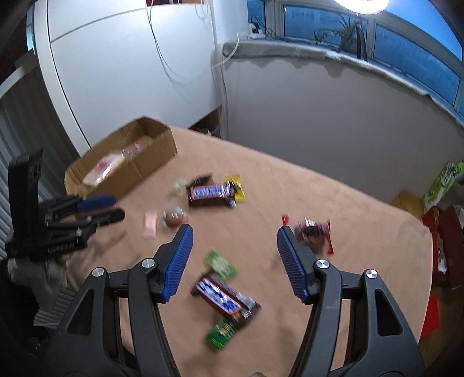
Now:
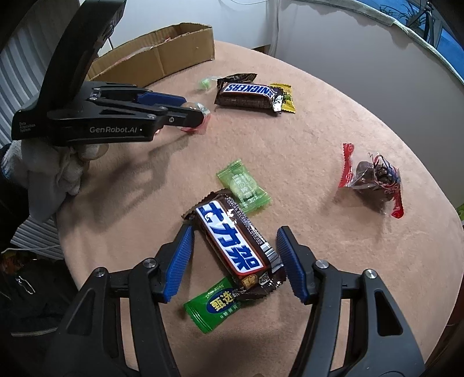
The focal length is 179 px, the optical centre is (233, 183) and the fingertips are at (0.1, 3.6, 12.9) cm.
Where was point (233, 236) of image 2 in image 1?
[220, 295]
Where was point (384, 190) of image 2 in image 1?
[314, 242]
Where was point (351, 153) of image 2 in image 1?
[287, 224]
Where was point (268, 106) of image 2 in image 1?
[225, 202]
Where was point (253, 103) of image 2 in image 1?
[214, 201]
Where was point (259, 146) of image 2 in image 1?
[224, 234]
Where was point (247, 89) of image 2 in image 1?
[208, 193]
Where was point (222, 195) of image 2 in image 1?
[208, 273]
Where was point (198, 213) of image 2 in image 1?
[197, 288]
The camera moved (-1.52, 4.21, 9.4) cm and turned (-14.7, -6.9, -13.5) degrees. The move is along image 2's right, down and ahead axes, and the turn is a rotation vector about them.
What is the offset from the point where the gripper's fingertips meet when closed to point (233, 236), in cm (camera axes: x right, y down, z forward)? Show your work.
Same point in image 1: (220, 295)
Lens distortion: too large to triangulate
Depth ≈ 10.6 cm
Right of the camera = (x - centre x) × depth / focal length = (233 - 233) × 10.6 / 179 = 0.0 cm
Down from the camera = (y - centre y) × depth / focal length = (236 - 183) × 10.6 / 179 = 3.1 cm
From the fingertips = (right, down, depth) - fingertips = (0.0, 3.1, 10.6) - (0.1, 3.6, 12.9) = (-0.1, -0.5, -2.3) cm
Is that point where the fingertips would close? maybe
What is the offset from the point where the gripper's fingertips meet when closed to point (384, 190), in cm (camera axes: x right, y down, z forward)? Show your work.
Same point in image 1: (314, 242)
Lens distortion: too large to triangulate
Depth ≈ 11.3 cm
Right of the camera ≈ 13.0 cm
Down from the camera ≈ 0.6 cm
From the fingertips = (right, down, depth) - fingertips = (13.0, 0.6, 11.3) - (0.1, 3.6, 12.9) = (12.9, -3.0, -1.6) cm
Is that point where the fingertips would close? no
